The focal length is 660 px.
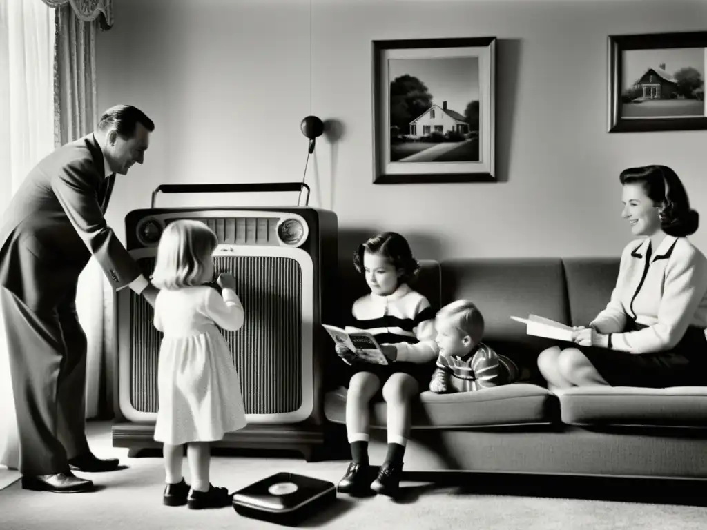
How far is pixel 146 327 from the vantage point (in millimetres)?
2201

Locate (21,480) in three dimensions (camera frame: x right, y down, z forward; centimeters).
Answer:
(-101, 66, 200)

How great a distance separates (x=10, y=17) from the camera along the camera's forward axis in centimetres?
210

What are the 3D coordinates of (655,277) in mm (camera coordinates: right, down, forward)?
(930, 37, 2029)

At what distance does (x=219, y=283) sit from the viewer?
1.90 metres

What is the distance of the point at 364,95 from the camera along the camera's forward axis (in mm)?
2623

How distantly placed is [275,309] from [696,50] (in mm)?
1842

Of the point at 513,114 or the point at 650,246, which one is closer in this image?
the point at 650,246

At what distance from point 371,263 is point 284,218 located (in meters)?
0.33

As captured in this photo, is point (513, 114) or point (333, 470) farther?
point (513, 114)

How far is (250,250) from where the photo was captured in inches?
86.2

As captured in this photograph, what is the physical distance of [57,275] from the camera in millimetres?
1940

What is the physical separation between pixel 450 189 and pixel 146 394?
1.36m

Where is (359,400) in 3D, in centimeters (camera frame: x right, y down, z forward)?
(2, 39, 192)

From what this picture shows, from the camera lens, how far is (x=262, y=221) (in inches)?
87.0

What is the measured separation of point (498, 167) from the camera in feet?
8.46

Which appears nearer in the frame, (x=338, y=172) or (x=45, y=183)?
(x=45, y=183)

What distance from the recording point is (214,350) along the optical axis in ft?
5.77

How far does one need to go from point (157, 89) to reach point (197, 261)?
1249mm

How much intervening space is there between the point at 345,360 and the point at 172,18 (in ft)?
5.30

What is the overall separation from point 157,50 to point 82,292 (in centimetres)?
103
